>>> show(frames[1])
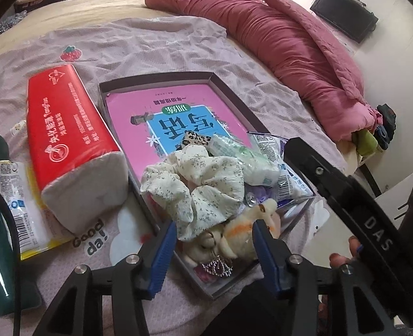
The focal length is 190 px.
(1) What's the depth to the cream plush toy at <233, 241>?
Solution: 14.9 centimeters
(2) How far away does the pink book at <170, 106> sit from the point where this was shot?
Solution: 28.3 centimeters
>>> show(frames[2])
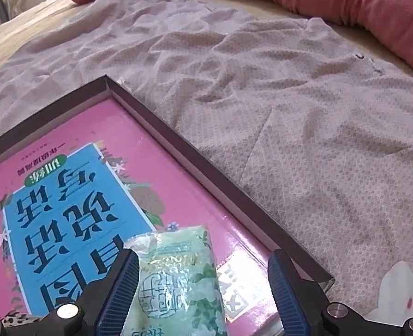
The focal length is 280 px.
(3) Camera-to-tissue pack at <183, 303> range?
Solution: 12.7 centimeters
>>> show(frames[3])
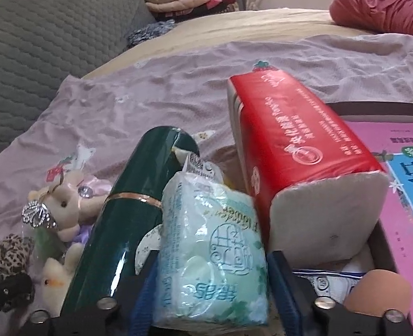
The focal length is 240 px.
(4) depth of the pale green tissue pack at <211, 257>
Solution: 9.7 centimeters
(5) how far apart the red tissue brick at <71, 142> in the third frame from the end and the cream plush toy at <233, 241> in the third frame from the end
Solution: 15.4 centimeters
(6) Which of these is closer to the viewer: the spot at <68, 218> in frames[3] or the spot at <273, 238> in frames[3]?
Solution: the spot at <273, 238> in frames[3]
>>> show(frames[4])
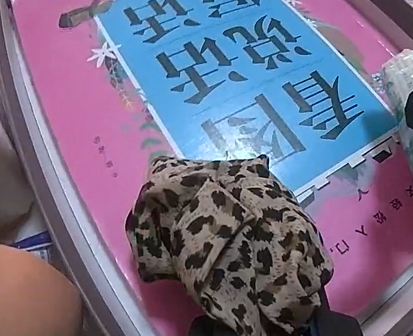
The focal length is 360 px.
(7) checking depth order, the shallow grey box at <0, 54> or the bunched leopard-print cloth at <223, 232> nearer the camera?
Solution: the bunched leopard-print cloth
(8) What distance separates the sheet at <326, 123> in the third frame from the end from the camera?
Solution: 23.4 centimeters
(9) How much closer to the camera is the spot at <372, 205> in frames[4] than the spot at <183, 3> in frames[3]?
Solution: 137.1 centimeters
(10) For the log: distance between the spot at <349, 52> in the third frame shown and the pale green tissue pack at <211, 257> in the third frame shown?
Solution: 61.8 centimeters
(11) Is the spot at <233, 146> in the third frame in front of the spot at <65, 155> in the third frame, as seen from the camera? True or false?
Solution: true
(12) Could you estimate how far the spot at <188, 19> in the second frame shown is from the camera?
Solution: 47.2 centimeters
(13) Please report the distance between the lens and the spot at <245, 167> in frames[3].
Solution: 17.9 centimeters
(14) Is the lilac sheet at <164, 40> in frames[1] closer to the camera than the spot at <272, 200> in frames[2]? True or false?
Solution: false
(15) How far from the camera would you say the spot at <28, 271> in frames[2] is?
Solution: 17.9 centimeters
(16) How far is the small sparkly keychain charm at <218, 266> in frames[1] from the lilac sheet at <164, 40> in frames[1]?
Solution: 56.4 centimeters
